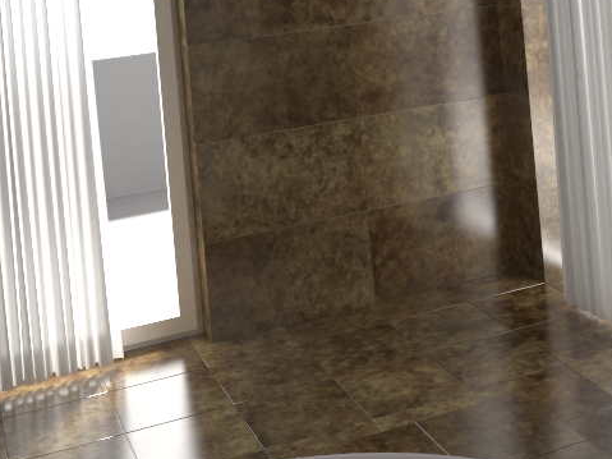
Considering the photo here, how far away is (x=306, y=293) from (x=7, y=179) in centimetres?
118

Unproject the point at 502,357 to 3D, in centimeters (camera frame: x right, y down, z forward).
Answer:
(65, 41, 389)

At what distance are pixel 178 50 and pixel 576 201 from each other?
1547mm

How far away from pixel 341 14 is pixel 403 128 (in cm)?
52

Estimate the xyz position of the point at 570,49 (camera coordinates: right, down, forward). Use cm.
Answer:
(92, -60, 383)

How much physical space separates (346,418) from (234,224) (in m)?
0.93

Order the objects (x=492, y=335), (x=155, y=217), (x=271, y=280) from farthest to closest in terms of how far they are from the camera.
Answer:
(x=155, y=217)
(x=271, y=280)
(x=492, y=335)

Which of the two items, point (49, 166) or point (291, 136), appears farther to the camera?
point (291, 136)

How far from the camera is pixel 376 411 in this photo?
3.63 m

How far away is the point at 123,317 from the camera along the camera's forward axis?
476 centimetres

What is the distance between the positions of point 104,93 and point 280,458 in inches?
140

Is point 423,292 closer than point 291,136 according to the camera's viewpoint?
No

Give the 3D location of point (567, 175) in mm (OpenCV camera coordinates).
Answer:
(944, -179, 4060)

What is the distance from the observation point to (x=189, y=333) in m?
4.41

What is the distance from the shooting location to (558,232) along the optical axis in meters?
4.46

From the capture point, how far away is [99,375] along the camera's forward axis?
4158 millimetres

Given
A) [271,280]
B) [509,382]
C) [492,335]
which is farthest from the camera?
[271,280]

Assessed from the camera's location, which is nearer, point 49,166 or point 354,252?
point 49,166

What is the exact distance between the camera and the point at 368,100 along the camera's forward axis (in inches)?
169

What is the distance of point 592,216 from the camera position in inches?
155

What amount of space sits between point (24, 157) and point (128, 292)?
4.06 ft

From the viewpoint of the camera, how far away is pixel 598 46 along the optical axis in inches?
145

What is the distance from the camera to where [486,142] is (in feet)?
14.8
